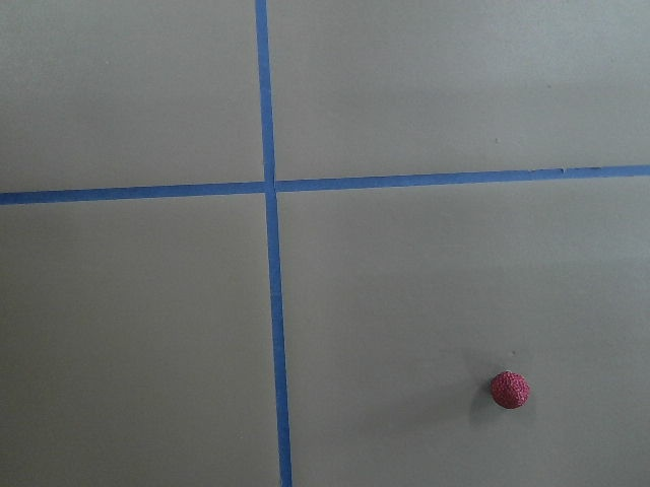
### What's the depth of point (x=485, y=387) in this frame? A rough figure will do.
It's about 42 cm away.

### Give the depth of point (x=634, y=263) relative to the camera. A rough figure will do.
Estimated at 43 cm.

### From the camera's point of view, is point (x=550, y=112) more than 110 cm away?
Nope

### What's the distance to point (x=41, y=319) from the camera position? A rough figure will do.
Looks like 39 cm.

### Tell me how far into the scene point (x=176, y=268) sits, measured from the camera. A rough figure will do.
40 cm from the camera.

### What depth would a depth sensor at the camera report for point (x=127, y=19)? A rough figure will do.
Around 41 cm.

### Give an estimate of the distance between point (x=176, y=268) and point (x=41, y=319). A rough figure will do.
Around 12 cm.

